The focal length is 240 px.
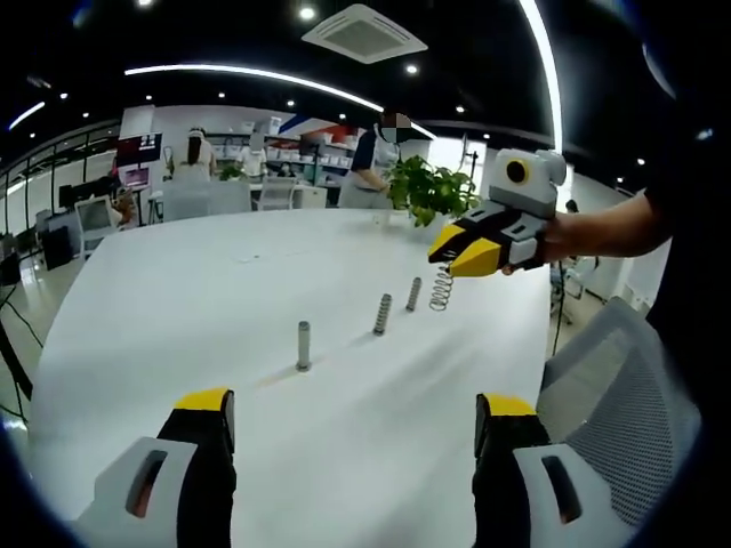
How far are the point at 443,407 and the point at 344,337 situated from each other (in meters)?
0.15

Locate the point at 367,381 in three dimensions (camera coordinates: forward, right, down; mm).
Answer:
(240, 6, 106)

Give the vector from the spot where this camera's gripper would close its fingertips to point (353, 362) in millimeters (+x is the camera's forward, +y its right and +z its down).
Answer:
(149, -13, 34)

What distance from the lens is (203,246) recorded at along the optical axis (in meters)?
0.54

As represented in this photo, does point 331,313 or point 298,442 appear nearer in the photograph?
point 298,442

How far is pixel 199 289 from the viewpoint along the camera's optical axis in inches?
13.72

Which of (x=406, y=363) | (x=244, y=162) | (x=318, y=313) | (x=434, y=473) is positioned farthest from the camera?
(x=244, y=162)

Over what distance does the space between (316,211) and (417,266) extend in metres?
0.76

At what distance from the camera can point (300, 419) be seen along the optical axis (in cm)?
18.3

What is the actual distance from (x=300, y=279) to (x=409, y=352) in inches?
9.84

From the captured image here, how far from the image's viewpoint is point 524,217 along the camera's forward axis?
0.20 metres

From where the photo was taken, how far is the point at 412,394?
228 millimetres

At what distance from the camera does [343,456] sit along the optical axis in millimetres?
156

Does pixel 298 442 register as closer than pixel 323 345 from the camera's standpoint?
Yes

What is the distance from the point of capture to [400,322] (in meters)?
0.36

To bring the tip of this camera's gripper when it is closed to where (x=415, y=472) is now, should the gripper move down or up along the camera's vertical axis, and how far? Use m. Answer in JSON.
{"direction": "down", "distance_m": 0.095}

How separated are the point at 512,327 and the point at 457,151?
5.66 m

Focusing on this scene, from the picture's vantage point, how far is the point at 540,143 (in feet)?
10.97

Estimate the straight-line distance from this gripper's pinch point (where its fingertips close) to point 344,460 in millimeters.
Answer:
92

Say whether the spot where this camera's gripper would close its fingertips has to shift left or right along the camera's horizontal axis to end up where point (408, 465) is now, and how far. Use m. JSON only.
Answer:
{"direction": "right", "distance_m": 0.034}

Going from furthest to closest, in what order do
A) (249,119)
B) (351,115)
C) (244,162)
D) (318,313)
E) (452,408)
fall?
(351,115), (249,119), (244,162), (318,313), (452,408)

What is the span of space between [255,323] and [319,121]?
18.470 feet

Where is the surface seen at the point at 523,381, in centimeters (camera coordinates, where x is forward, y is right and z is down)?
(24.9, 21.7, 13.4)

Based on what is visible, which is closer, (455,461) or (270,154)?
(455,461)

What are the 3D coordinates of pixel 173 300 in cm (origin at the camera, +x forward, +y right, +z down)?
(29.9, -30.2, 3.1)

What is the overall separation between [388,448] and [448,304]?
317mm

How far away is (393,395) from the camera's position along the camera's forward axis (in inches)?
8.85
